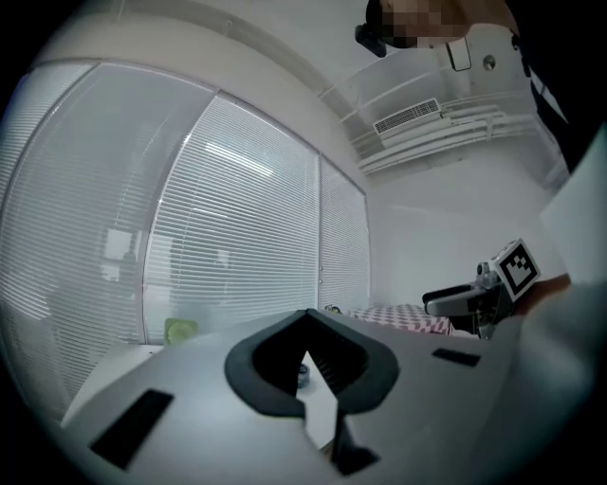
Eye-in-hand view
Question: Determine whether pixel (211,234) is positioned at a distance of less than 52 in from the camera.
Answer: yes

Question: Is pixel (371,156) nearer to the camera than pixel (251,245), or the other way round?
Answer: pixel (251,245)

Question: pixel (436,249) vs pixel (233,194), which is further away
Answer: pixel (436,249)

Question: Is pixel (240,205) nearer than 40 in to the camera or not?
Answer: yes

